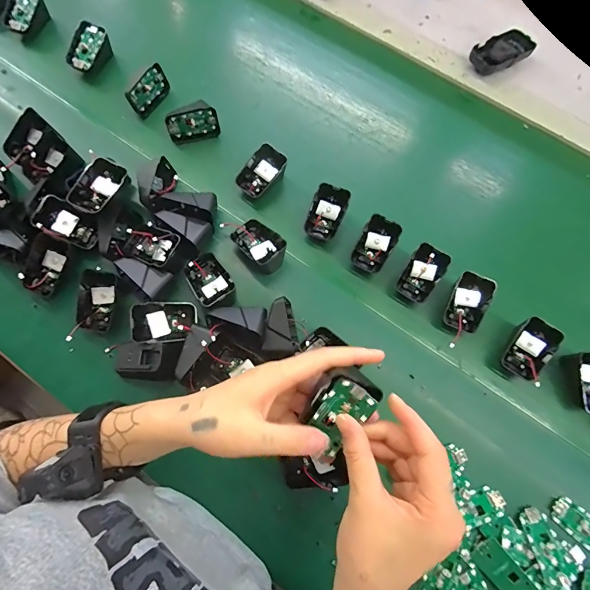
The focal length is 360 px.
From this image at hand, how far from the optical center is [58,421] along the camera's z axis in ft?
1.03

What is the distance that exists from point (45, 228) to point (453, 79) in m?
0.62

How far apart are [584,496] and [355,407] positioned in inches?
12.48

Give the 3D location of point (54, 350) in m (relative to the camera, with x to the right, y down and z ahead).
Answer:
(-0.280, 0.064, 0.418)

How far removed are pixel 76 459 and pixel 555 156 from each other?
0.70 metres

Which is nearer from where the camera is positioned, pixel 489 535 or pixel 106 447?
pixel 106 447

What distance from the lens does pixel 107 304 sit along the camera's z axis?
42.1 centimetres

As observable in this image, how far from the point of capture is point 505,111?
554 mm

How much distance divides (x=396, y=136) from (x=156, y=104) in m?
0.36

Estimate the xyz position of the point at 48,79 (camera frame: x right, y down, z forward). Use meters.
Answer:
(-0.388, -0.338, 0.563)

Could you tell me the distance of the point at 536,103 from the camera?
57.5cm

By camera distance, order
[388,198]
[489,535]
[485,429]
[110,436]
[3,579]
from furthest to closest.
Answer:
[388,198], [485,429], [489,535], [110,436], [3,579]

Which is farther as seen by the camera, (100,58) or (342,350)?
(100,58)

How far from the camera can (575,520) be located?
377mm

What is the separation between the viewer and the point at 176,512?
0.34 meters

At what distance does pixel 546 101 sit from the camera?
1.892 feet

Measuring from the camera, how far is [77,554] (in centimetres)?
20.9

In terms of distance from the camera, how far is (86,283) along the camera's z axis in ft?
1.37

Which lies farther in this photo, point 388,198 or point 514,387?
point 388,198

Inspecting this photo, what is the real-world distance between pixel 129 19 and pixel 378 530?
51.46 inches

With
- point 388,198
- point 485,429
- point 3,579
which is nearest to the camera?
point 3,579

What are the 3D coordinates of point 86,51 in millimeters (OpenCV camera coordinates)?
(-308, -361, 531)

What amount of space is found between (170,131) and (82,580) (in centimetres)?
49.3
